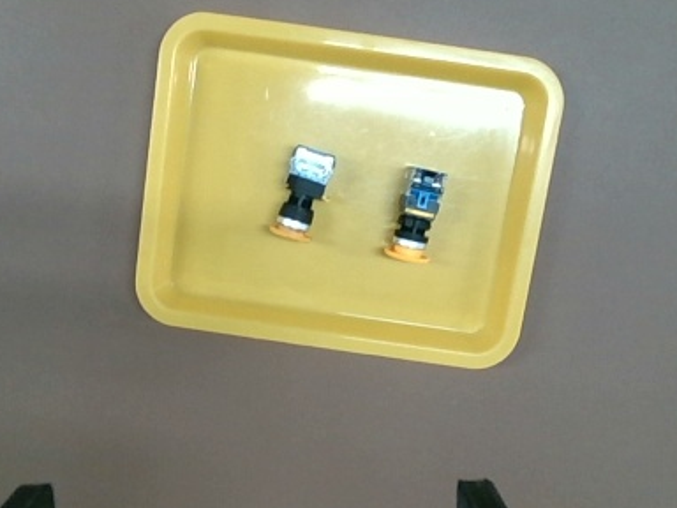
Does a 80 cm opening suffice to grasp the yellow tray at (191, 170) across its width? Yes or no?
Yes
Quick one: depth of the yellow tray at (191, 170)? Tell me briefly.
From the lens, the yellow tray at (191, 170) is about 60 cm away.
